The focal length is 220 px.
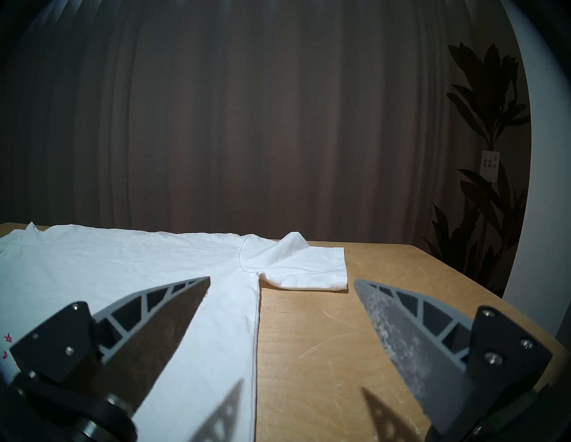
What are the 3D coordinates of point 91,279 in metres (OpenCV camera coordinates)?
(-0.260, 0.082, 0.256)

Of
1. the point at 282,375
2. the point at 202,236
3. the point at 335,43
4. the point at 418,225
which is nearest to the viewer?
the point at 282,375

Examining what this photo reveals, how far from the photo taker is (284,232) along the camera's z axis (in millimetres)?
1078

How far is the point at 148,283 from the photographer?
26.4cm

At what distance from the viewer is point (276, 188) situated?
103.4 cm

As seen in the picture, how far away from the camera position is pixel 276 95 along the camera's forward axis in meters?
0.949

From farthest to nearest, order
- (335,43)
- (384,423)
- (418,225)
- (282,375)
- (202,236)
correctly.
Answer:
(418,225) → (335,43) → (202,236) → (282,375) → (384,423)

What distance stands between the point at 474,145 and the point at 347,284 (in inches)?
49.48

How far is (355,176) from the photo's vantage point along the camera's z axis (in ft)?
3.315

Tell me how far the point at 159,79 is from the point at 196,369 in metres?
1.188

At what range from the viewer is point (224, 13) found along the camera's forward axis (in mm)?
855

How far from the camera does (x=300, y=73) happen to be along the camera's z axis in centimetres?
92.4

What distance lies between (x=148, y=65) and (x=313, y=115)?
82.4 centimetres

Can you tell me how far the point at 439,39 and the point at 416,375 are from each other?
1.488 m

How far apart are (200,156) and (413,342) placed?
3.472 feet

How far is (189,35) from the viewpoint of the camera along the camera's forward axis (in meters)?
0.864

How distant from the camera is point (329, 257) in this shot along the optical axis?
0.386m

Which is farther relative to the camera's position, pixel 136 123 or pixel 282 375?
pixel 136 123

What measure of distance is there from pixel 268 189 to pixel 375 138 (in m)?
0.553

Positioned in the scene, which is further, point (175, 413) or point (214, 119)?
point (214, 119)

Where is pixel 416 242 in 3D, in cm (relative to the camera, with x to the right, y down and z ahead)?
(70.4, 12.2, 108.2)

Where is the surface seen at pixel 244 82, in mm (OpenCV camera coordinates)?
(-172, -622, 931)
